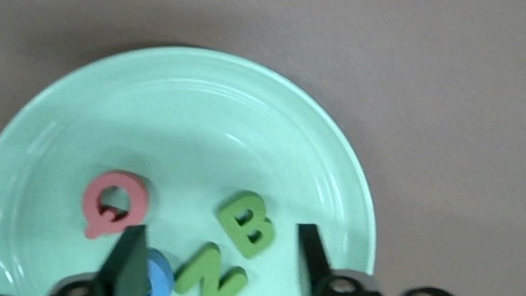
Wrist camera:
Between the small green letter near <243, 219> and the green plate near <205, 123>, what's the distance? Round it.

Approximately 6 cm

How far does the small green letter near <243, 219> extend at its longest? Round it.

Approximately 3 cm

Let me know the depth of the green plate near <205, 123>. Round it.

Approximately 23 cm

